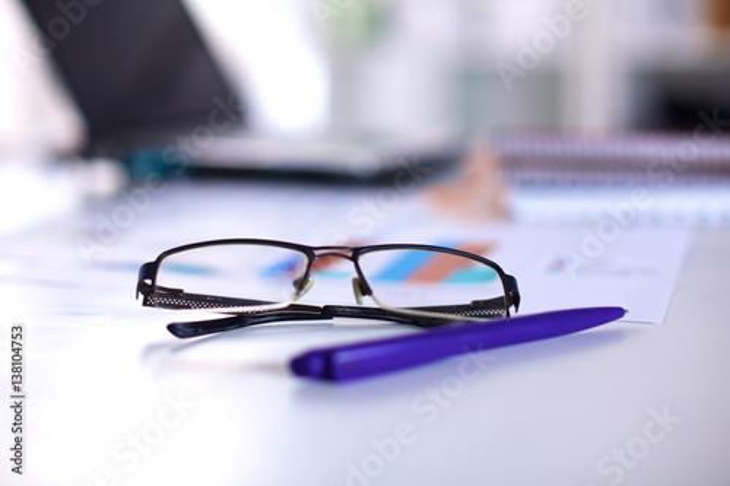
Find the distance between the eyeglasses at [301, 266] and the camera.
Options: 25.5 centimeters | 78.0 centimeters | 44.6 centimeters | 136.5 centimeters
44.6 centimeters
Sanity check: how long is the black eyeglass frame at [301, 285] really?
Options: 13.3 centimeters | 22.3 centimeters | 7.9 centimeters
13.3 centimeters
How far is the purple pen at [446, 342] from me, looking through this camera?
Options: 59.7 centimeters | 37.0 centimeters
37.0 centimeters
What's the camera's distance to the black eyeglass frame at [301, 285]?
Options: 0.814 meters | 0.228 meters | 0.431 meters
0.431 meters
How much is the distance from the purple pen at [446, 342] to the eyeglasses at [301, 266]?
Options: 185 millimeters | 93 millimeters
93 millimeters
